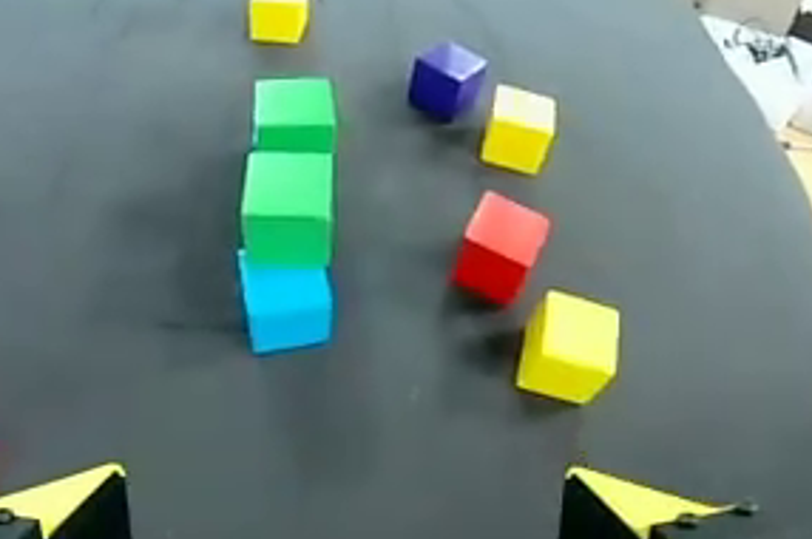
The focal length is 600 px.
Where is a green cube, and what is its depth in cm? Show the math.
Location: (288, 202)
Edges: (288, 154), (288, 265)
Size in the image = 265 - 154 = 111 px
Actual size ≈ 4.0 cm
Distance from the camera = focal length · actual size / size in the image = 600 · 4.0 / 111 = 21.6 cm
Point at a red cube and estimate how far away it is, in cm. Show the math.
Location: (506, 234)
Edges: (476, 293), (520, 205)
Size in the image = √((520 - 476)² + (293 - 205)²) = 98 px
Actual size ≈ 4.2 cm
Distance from the camera = focal length · actual size / size in the image = 600 · 4.2 / 98 = 25.7 cm
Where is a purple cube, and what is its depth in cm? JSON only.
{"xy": [450, 75], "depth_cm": 29.9}
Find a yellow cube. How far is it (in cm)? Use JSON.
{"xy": [572, 339], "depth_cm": 21.1}
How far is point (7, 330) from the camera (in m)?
0.23
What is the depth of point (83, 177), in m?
0.28
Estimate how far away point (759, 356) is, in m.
0.24
